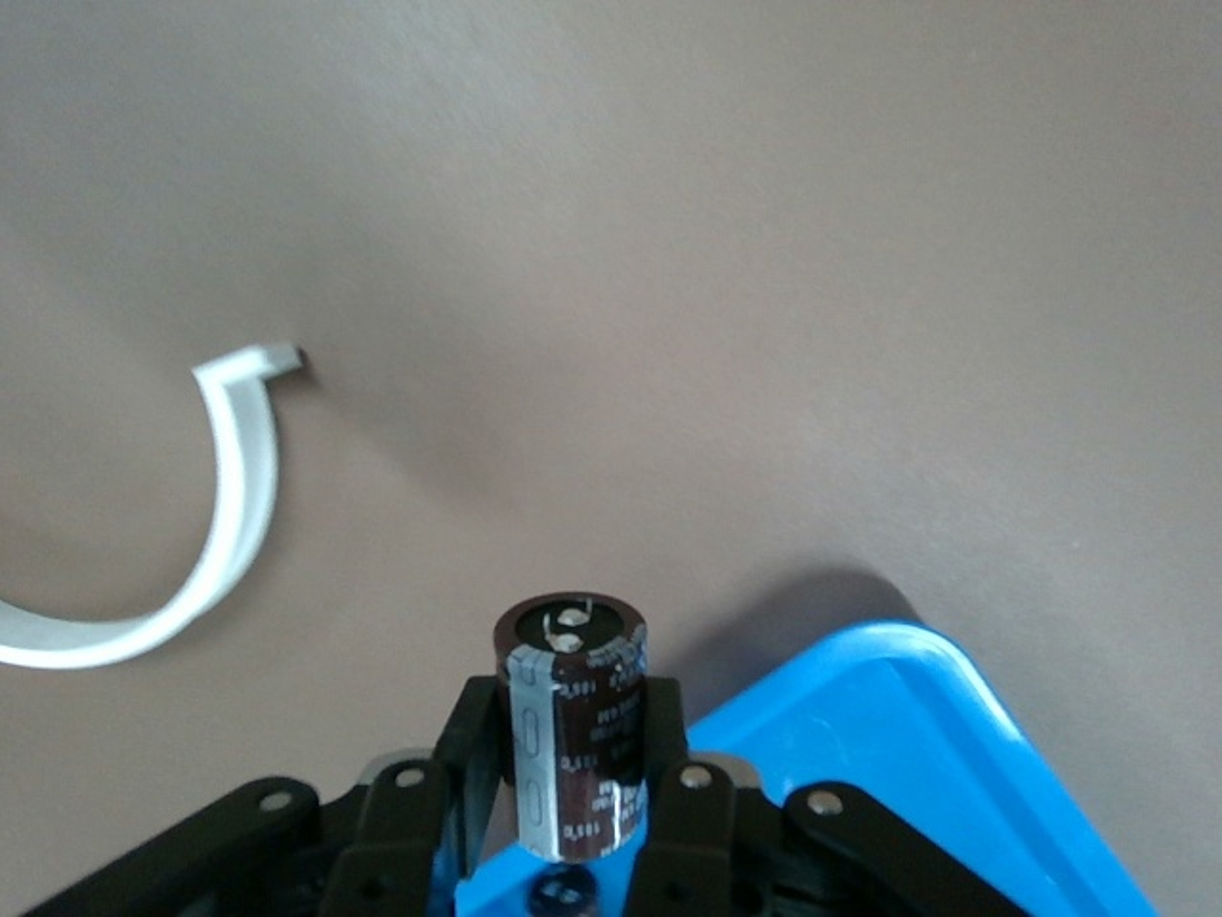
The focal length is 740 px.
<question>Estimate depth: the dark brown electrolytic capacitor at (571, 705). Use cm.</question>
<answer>13 cm</answer>
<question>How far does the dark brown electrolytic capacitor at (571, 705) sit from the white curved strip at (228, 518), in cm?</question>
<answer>18 cm</answer>
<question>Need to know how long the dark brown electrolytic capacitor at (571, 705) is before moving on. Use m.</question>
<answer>0.05 m</answer>
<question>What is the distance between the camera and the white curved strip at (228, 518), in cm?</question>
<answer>26 cm</answer>
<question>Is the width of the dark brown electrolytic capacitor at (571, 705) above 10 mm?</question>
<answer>yes</answer>
